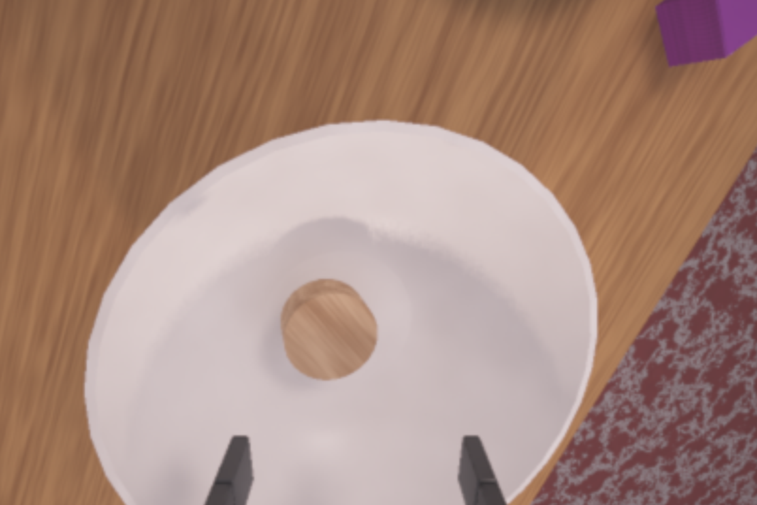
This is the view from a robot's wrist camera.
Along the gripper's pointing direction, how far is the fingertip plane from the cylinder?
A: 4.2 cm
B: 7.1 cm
B
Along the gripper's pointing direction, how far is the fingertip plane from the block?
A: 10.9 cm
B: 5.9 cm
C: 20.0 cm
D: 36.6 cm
A
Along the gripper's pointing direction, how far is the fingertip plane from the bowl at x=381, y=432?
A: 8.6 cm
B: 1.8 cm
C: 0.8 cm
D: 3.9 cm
A
